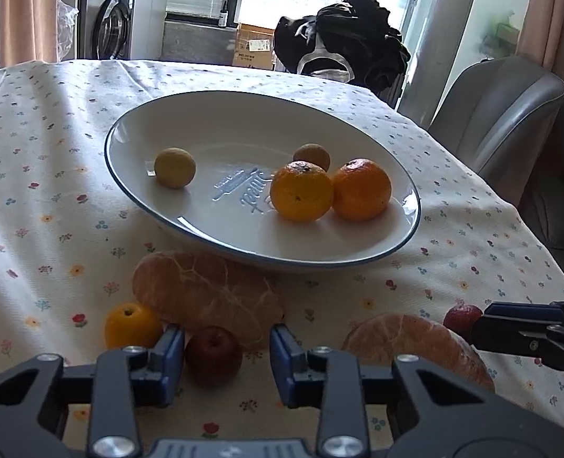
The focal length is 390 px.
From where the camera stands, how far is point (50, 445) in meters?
0.049

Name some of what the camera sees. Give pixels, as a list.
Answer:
- grey chair (496, 121)
- white plate (181, 221)

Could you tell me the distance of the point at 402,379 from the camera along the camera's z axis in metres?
0.086

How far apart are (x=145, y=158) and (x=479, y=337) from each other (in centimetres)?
23.4

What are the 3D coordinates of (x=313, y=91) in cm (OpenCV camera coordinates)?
(4.6, -18.3, 50.3)

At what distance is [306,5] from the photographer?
252.4 centimetres

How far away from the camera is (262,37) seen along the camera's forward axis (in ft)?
7.630

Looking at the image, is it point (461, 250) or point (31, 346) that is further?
point (461, 250)

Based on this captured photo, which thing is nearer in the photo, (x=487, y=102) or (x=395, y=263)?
(x=395, y=263)

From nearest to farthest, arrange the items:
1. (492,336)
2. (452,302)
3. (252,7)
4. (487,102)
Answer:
1. (492,336)
2. (452,302)
3. (487,102)
4. (252,7)

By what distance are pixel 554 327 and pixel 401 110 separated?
134.0 centimetres

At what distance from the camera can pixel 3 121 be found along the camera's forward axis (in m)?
0.283

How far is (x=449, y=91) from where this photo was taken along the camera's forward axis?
1.206 meters

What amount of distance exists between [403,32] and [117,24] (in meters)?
1.348

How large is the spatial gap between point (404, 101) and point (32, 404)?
57.46 inches

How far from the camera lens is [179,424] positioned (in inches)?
5.55

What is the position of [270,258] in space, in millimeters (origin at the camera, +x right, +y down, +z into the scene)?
(-5, 13, 173)

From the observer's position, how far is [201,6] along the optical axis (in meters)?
2.501
